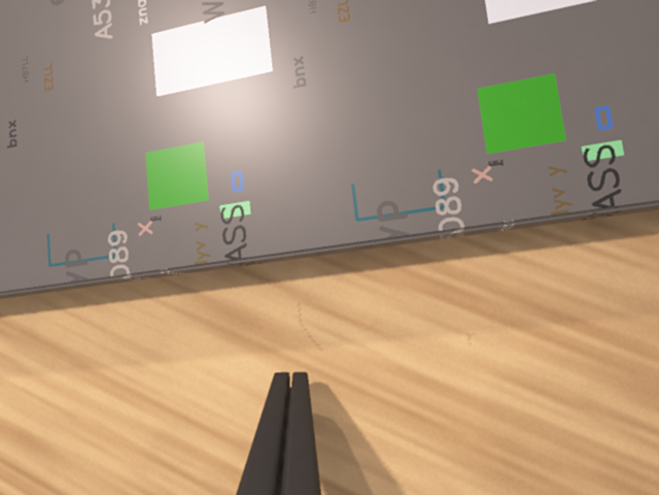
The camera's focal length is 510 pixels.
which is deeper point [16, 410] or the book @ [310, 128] Point [16, 410] is the farther one.
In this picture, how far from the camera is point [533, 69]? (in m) 0.125 m or so.
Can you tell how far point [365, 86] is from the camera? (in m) 0.134 m, roughly.
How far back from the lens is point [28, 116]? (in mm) Around 157 mm.
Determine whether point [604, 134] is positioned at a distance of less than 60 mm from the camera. No
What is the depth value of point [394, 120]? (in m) 0.132 m or so.
